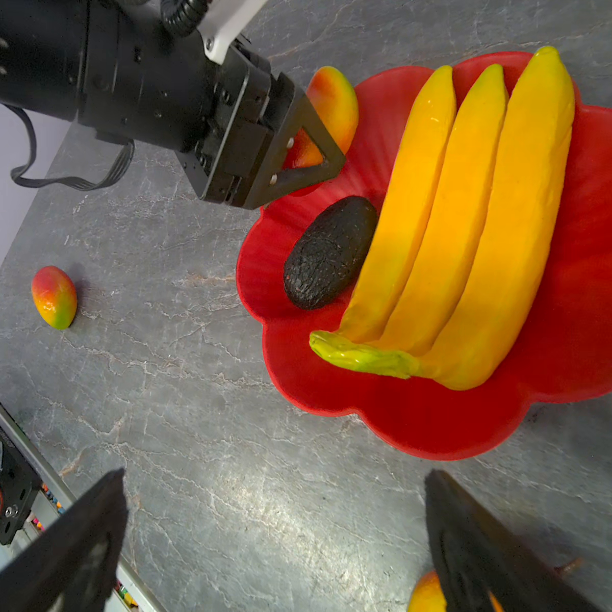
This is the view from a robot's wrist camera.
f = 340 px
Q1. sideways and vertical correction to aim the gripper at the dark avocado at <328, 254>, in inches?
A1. right by 1.7 inches, up by 0.1 inches

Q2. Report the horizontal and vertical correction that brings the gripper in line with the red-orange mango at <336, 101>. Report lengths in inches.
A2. right by 1.8 inches, up by 3.6 inches

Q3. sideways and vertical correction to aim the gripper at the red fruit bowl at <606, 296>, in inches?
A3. right by 6.8 inches, up by 0.3 inches

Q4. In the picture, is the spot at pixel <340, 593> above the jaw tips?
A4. no

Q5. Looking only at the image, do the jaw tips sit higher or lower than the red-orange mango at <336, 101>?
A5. lower

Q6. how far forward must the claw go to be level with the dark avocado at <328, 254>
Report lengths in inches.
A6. roughly 6.6 inches

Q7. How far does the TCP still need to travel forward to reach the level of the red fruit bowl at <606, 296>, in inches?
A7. roughly 3.7 inches

